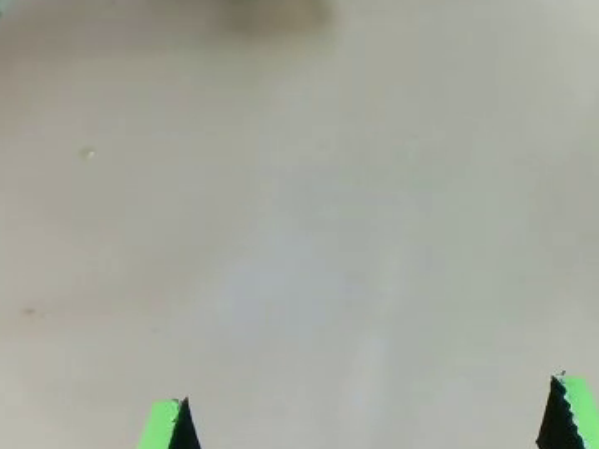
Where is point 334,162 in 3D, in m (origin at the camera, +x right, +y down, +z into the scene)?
(0.024, -0.043, 0.422)

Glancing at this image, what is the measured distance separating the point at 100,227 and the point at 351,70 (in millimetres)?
221

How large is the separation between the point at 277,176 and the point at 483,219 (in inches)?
5.68

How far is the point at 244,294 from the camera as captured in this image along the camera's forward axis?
38.5 cm

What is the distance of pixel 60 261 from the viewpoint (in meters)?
0.404

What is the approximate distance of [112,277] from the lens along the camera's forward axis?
0.396m

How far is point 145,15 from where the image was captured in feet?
1.644

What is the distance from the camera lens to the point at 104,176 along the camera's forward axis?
1.419 ft

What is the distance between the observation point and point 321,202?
0.410 metres

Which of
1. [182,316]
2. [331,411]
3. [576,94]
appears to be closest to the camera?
[331,411]

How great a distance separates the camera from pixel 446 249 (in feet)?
1.274

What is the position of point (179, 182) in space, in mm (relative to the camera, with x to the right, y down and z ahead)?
(-85, -30, 425)

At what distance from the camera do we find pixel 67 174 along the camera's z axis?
0.436 meters

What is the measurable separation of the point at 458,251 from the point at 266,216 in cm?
13.0

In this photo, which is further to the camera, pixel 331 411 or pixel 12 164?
pixel 12 164

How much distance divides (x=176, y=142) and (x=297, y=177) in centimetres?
9.7

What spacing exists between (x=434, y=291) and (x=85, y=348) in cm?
23.0

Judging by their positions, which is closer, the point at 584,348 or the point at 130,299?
the point at 584,348

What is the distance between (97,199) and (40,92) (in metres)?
0.128

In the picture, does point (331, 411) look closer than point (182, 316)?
Yes

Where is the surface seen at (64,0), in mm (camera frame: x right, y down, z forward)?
(-225, -213, 521)

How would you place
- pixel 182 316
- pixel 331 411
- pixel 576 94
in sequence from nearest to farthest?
1. pixel 331 411
2. pixel 182 316
3. pixel 576 94

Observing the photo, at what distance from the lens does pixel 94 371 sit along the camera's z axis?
0.369m
